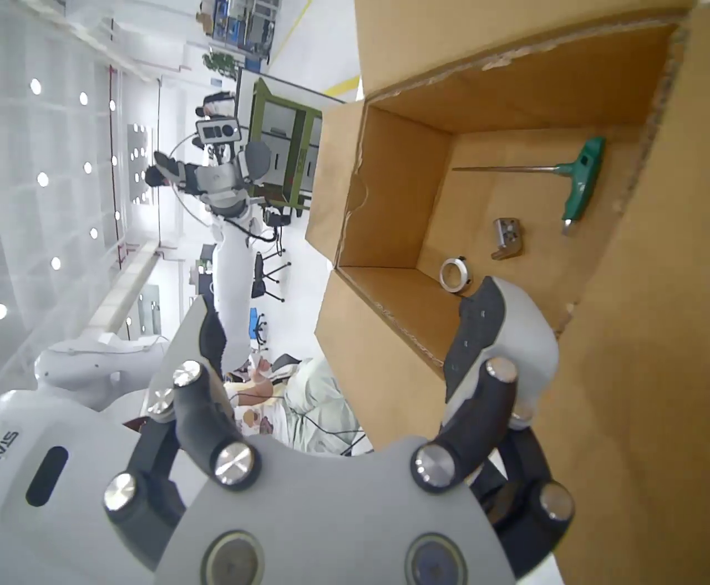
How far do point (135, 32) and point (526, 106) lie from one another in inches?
305.35

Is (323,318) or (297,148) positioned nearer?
(323,318)

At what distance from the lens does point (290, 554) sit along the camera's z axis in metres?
0.045

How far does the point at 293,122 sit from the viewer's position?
1756 millimetres

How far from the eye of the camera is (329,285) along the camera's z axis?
419 mm

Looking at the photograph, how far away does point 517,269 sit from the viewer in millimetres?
303

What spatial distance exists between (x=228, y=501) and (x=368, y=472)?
29 mm

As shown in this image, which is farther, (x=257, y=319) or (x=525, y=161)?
(x=257, y=319)

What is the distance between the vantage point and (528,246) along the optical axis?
0.958 feet

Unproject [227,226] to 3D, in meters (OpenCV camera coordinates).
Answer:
(-0.209, -0.097, 0.477)

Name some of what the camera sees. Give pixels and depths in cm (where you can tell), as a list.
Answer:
- green T-handle hex key (577, 178): 23.8 cm
- small metal bracket (508, 237): 30.2 cm
- metal ring (455, 273)

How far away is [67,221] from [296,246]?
4604 mm

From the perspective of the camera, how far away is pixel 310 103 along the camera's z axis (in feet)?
5.660

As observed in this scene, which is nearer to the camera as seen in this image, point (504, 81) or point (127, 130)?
point (504, 81)

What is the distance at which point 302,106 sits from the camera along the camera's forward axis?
64.06 inches

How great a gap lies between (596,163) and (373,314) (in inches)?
10.37

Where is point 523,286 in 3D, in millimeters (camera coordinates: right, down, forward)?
(209, 6, 296)

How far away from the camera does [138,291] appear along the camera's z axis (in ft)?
18.224
